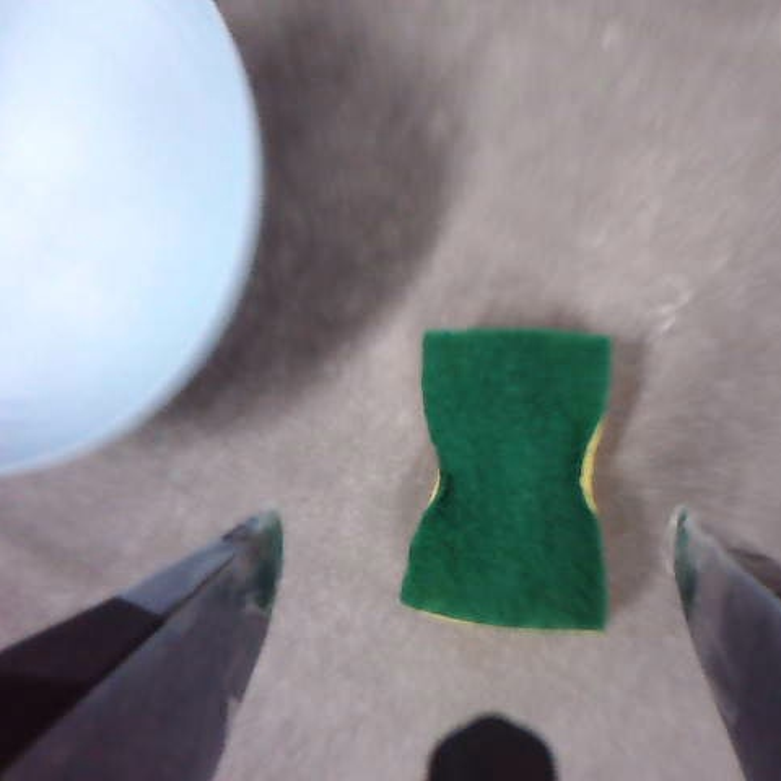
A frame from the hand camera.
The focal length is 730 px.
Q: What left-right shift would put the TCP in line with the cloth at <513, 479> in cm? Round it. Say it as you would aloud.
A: right: one centimetre
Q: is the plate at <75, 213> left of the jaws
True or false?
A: true
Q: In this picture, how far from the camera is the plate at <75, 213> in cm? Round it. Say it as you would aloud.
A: thirty centimetres
